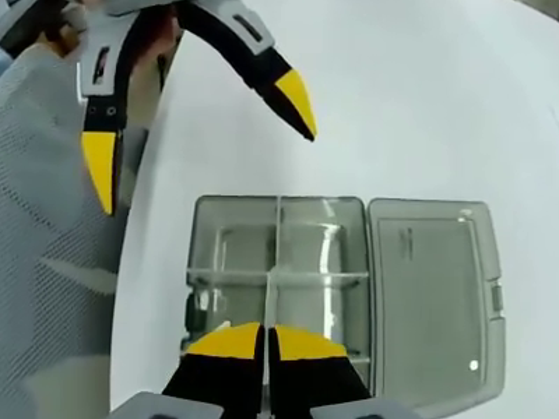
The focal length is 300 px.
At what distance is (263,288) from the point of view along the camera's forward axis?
0.711 feet

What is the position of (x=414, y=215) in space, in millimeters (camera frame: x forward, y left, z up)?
(207, -101, -6)

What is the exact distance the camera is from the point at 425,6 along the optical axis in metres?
0.38

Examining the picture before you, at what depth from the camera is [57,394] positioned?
6.93 inches

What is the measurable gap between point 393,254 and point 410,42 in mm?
310

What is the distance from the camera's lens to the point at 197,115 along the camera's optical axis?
0.936ft

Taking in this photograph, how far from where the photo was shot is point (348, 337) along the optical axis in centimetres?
19.8

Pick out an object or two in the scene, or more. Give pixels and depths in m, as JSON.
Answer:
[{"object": "box", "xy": [238, 238], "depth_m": 0.233}]

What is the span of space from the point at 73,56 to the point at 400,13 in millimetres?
1842

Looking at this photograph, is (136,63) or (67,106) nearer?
(136,63)

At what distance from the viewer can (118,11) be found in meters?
0.13

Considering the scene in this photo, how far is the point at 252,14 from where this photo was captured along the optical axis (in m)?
0.17

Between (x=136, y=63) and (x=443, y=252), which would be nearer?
(x=136, y=63)

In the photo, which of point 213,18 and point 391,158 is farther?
point 391,158

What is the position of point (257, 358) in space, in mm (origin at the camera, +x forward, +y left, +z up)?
(84, 6, -46)

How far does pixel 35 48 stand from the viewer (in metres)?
0.15

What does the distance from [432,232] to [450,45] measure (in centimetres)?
32.1

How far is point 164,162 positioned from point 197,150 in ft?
0.11
